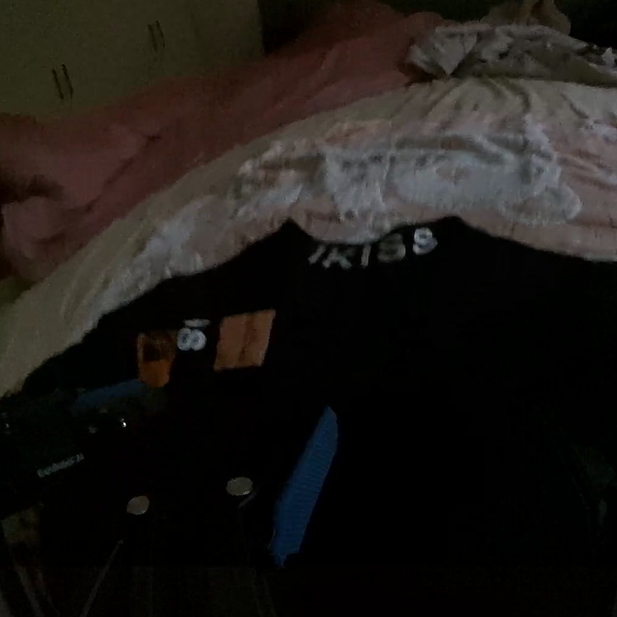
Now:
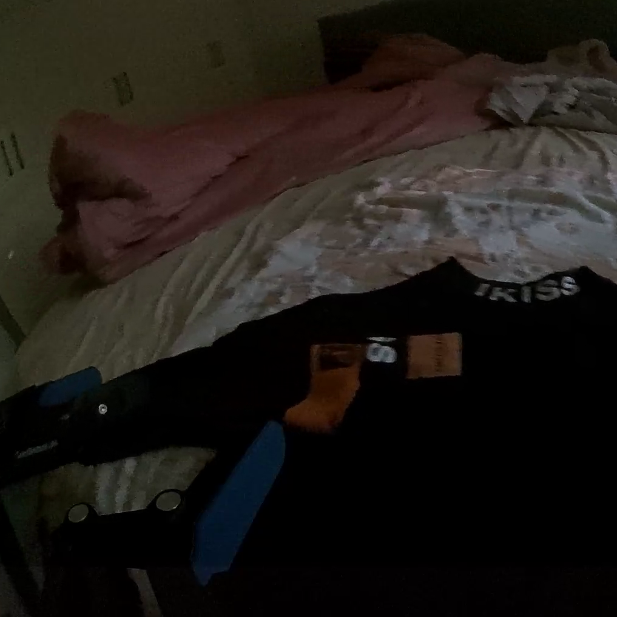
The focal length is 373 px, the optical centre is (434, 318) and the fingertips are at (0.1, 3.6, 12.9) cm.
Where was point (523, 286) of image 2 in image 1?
[365, 246]
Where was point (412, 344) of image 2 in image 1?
[223, 328]
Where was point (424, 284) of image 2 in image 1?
[257, 254]
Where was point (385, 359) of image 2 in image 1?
[193, 347]
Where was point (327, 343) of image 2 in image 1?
[151, 331]
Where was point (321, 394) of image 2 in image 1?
[144, 392]
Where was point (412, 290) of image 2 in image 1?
[245, 262]
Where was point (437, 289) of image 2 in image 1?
[270, 259]
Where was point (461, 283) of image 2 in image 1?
[298, 249]
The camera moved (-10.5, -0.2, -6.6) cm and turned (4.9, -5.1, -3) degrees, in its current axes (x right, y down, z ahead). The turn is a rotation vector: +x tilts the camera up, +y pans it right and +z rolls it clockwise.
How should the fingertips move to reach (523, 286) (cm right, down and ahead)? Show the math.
Match in image 1: (365, 246)
Lens distortion: small
Without the rotation = (365, 246) rotated by (-4.9, 5.1, 3) degrees = (402, 277)
Shift in x = 402 − 523 = -121 px
Pixels from centre = 402 − 434 = -32 px
Depth = (focal length × move right − pixels from centre × move ahead) / shift = (373 × (-10.5) − (-32) × (-6.6)) / (-121) = (-3916.5 − 211.2) / (-121) = -4127.7 / (-121) = 34.1 cm
Right of the camera ≈ 8.3 cm
Down from the camera ≈ -3.0 cm
Offset = (right, down, depth) − fingertips = (8.3, -3.0, 34.1) − (0.1, 3.6, 12.9) = (8.2, -6.6, 21.2) cm
Is that point where the fingertips would close? no
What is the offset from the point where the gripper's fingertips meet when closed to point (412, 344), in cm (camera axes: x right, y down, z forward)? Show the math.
Match in image 1: (223, 328)
Lens distortion: too large to triangulate
Depth by eye ≈ 30.0 cm
Right of the camera = (x − centre x) × depth / focal length = (412 − 434) × 30.0 / 373 = -1.8 cm
Down from the camera = (y − centre y) × depth / focal length = (344 − 318) × 30.0 / 373 = 2.1 cm
Offset = (right, down, depth) − fingertips = (-1.8, 2.1, 30.0) − (0.1, 3.6, 12.9) = (-1.9, -1.5, 17.1) cm
Is that point where the fingertips would close? no
